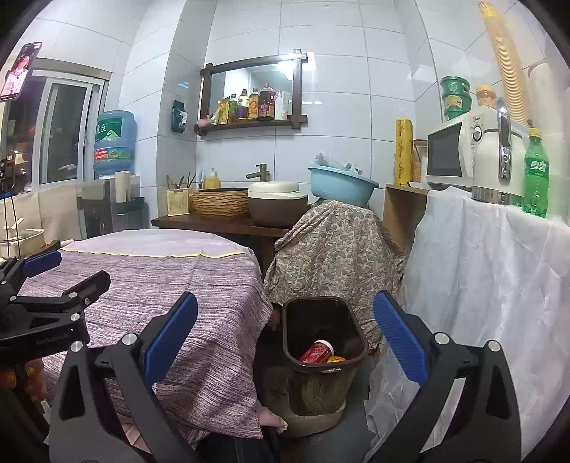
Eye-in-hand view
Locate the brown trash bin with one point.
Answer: 351,317
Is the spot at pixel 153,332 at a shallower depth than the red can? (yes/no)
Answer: yes
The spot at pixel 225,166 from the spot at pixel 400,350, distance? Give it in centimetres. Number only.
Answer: 144.4
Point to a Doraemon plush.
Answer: can't see any Doraemon plush
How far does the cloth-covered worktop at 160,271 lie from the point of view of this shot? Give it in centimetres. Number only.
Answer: 46.4
